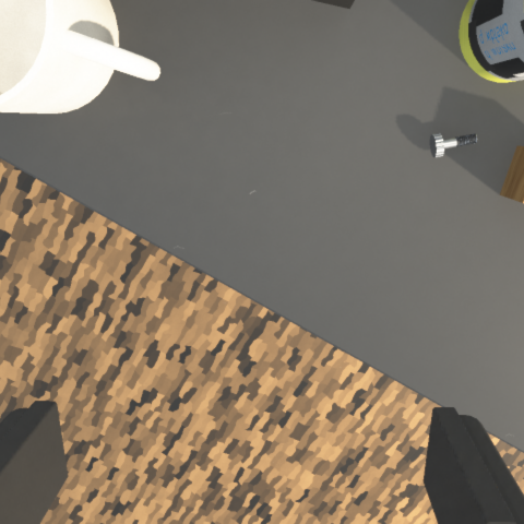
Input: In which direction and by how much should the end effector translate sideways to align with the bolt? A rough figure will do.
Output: 0.11 metres to the right
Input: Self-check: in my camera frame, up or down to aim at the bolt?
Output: up
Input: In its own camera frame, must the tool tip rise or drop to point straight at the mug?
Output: up
